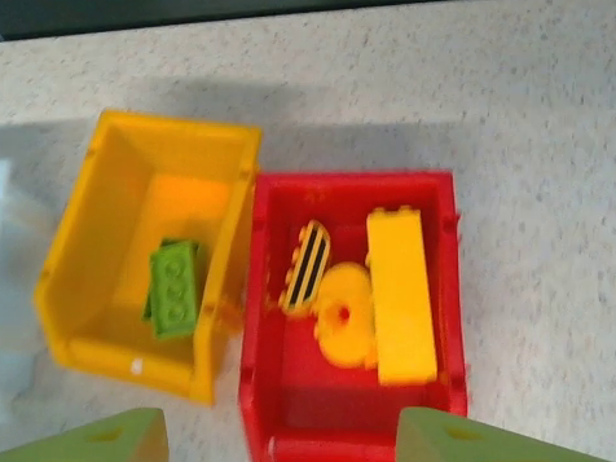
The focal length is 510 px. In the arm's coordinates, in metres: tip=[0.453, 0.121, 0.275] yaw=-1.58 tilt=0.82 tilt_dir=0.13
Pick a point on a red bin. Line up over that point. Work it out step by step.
Red bin: at (337, 445)
Going straight down, the gripper lands at: (337, 430)
Error right in the image ≈ 0.000 m
Error up in the image ≈ -0.008 m
Image right, in the arm's axes = (cos(yaw), sin(yaw)) = (cos(-1.58), sin(-1.58)) = (-0.009, -1.000)
Image up, in the arm's axes = (-sin(yaw), cos(yaw)) = (1.000, -0.009)
Move = error right * image right + error up * image up = 0.000 * (-0.009, -1.000) + (-0.008) * (1.000, -0.009) = (-0.008, 0.000) m
Target = tip + move = (0.453, 0.121) + (-0.008, 0.000) = (0.445, 0.121) m
Distance to move = sqrt((-0.008)^2 + 0.000^2) = 0.008 m
Lined up to begin with (within 0.02 m)? 0.008 < 0.02, so yes
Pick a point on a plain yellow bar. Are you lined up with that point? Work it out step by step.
Plain yellow bar: at (400, 298)
Going straight down, the gripper lands at: (337, 430)
Error right in the image ≈ 0.041 m
Error up in the image ≈ 0.072 m
Image right, in the arm's axes = (cos(yaw), sin(yaw)) = (cos(-1.58), sin(-1.58)) = (-0.009, -1.000)
Image up, in the arm's axes = (-sin(yaw), cos(yaw)) = (1.000, -0.009)
Move = error right * image right + error up * image up = 0.041 * (-0.009, -1.000) + 0.072 * (1.000, -0.009) = (0.072, -0.042) m
Target = tip + move = (0.453, 0.121) + (0.072, -0.042) = (0.525, 0.079) m
Distance to move = sqrt(0.072^2 + (-0.042)^2) = 0.083 m
Lined up (within 0.02 m)? 0.083 >= 0.02, so no
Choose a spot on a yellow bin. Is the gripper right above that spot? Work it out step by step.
Yellow bin: at (118, 363)
Going straight down, the gripper lands at: (337, 430)
Error right in the image ≈ -0.142 m
Error up in the image ≈ 0.043 m
Image right, in the arm's axes = (cos(yaw), sin(yaw)) = (cos(-1.58), sin(-1.58)) = (-0.009, -1.000)
Image up, in the arm's axes = (-sin(yaw), cos(yaw)) = (1.000, -0.009)
Move = error right * image right + error up * image up = -0.142 * (-0.009, -1.000) + 0.043 * (1.000, -0.009) = (0.044, 0.142) m
Target = tip + move = (0.453, 0.121) + (0.044, 0.142) = (0.497, 0.263) m
Distance to move = sqrt(0.044^2 + 0.142^2) = 0.149 m
Lined up (within 0.02 m)? 0.149 >= 0.02, so no
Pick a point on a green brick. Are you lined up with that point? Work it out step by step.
Green brick: at (175, 289)
Going straight down, the gripper lands at: (337, 430)
Error right in the image ≈ -0.108 m
Error up in the image ≈ 0.093 m
Image right, in the arm's axes = (cos(yaw), sin(yaw)) = (cos(-1.58), sin(-1.58)) = (-0.009, -1.000)
Image up, in the arm's axes = (-sin(yaw), cos(yaw)) = (1.000, -0.009)
Move = error right * image right + error up * image up = -0.108 * (-0.009, -1.000) + 0.093 * (1.000, -0.009) = (0.094, 0.107) m
Target = tip + move = (0.453, 0.121) + (0.094, 0.107) = (0.547, 0.228) m
Distance to move = sqrt(0.094^2 + 0.107^2) = 0.142 m
Lined up (within 0.02 m)? 0.142 >= 0.02, so no
